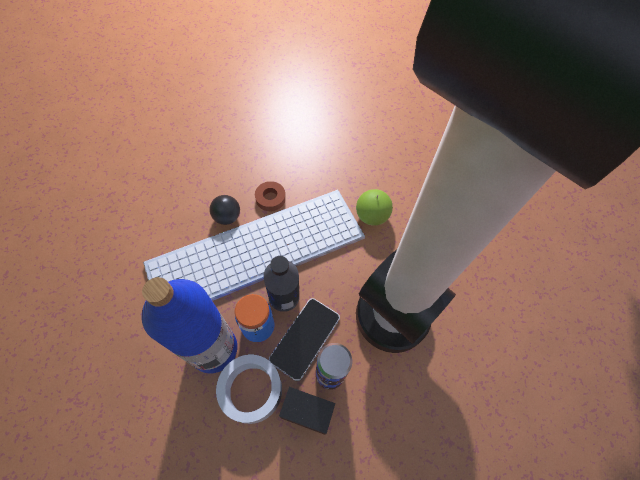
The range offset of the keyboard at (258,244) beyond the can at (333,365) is 21.9 cm.
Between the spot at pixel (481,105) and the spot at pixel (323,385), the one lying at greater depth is the spot at pixel (323,385).
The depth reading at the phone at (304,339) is 72.3 cm.
